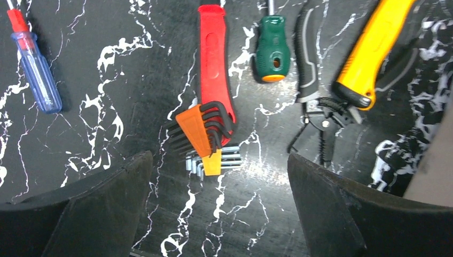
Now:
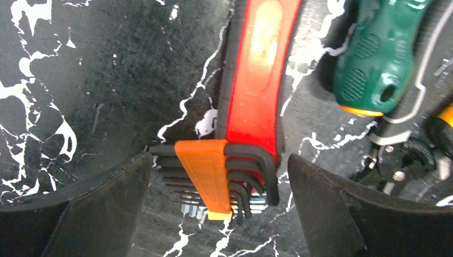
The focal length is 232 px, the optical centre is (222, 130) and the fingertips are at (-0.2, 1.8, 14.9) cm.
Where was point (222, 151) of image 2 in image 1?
[198, 109]
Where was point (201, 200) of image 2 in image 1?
[195, 150]
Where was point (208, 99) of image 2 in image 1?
[192, 92]
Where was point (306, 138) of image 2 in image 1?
[257, 108]
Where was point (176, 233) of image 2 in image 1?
[186, 192]
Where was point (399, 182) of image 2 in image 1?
[330, 129]
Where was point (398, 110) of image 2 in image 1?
[304, 79]
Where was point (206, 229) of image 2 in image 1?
[206, 187]
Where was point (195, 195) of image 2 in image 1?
[190, 149]
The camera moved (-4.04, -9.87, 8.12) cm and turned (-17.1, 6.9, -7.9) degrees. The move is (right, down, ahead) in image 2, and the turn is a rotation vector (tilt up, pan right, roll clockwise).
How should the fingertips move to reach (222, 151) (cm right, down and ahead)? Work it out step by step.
In image 1: (198, 109)
Lens distortion: small
Without the rotation = (198, 109) rotated by (17.1, -6.9, 7.9) degrees = (175, 28)
Shift in y = 28 - 151 = -123 px
Pixels from centre = 28 - 130 = -102 px
Depth = (focal length * move down - pixels from centre * move ahead) / shift = (232 * (-9.87) - (-102) * 8.12) / (-123) = (-2289.84 - (-828.24)) / (-123) = -1461.6 / (-123) = 11.9 cm
Right of the camera = (x - centre x) * depth / focal length = (222 - 222) * 11.9 / 232 = 0.0 cm
Down from the camera = (y - centre y) * depth / focal length = (151 - 130) * 11.9 / 232 = 1.1 cm
From the fingertips = (right, down, depth) - fingertips = (0.0, 1.1, 11.9) - (-0.2, 1.8, 14.9) = (0.2, -0.7, -3.0) cm
Between the fingers? no
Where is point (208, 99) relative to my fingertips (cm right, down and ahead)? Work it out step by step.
In image 1: (192, 92)
Lens distortion: small
Without the rotation = (192, 92) rotated by (17.1, -6.9, 7.9) degrees = (170, 6)
Shift in y = 6 - 99 = -93 px
Pixels from centre = 6 - 130 = -124 px
Depth = (focal length * move down - pixels from centre * move ahead) / shift = (232 * (-9.87) - (-124) * 8.12) / (-93) = (-2289.84 - (-1006.88)) / (-93) = -1282.96 / (-93) = 13.8 cm
Right of the camera = (x - centre x) * depth / focal length = (208 - 222) * 13.8 / 232 = -0.8 cm
Down from the camera = (y - centre y) * depth / focal length = (99 - 130) * 13.8 / 232 = -1.8 cm
From the fingertips = (right, down, depth) - fingertips = (-0.8, -1.8, 13.8) - (-0.2, 1.8, 14.9) = (-0.6, -3.6, -1.1) cm
Between the fingers? no
